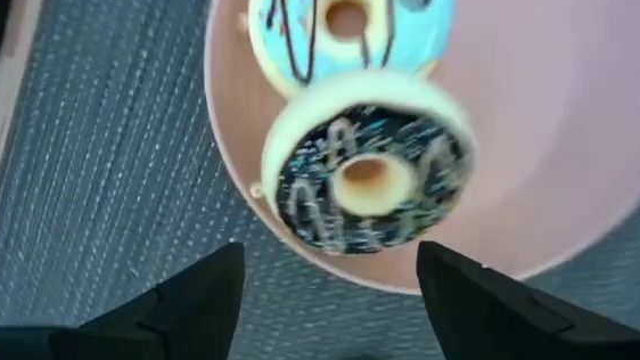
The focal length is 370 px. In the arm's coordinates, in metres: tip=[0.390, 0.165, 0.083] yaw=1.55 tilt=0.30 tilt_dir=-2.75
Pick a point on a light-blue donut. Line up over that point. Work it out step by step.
Light-blue donut: at (349, 29)
Where the gripper would land: (337, 234)
Offset right in the image ≈ 0.004 m
Offset up in the image ≈ 0.082 m
Image right, in the arm's axes = (cos(yaw), sin(yaw)) = (cos(1.55), sin(1.55)) = (0.021, 1.000)
Image up, in the arm's axes = (-sin(yaw), cos(yaw)) = (-1.000, 0.021)
Move = offset right · image right + offset up · image up = 0.004 · (0.021, 1.000) + 0.082 · (-1.000, 0.021) = (-0.082, 0.006) m
Target = tip + move = (0.390, 0.165) + (-0.082, 0.006) = (0.308, 0.171) m
Length of the move = √((-0.082)² + 0.006²) = 0.082 m
Lined up before the move (within 0.02 m)? 0.082 ≥ 0.02, so no
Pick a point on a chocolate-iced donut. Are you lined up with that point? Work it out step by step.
Chocolate-iced donut: at (367, 178)
Where the gripper would land: (337, 234)
Offset right in the image ≈ 0.012 m
Offset up in the image ≈ 0.023 m
Image right, in the arm's axes = (cos(yaw), sin(yaw)) = (cos(1.55), sin(1.55)) = (0.021, 1.000)
Image up, in the arm's axes = (-sin(yaw), cos(yaw)) = (-1.000, 0.021)
Move = offset right · image right + offset up · image up = 0.012 · (0.021, 1.000) + 0.023 · (-1.000, 0.021) = (-0.023, 0.012) m
Target = tip + move = (0.390, 0.165) + (-0.023, 0.012) = (0.367, 0.177) m
Length of the move = √((-0.023)² + 0.012²) = 0.026 m
Lined up (within 0.02 m)? 0.026 ≥ 0.02, so no
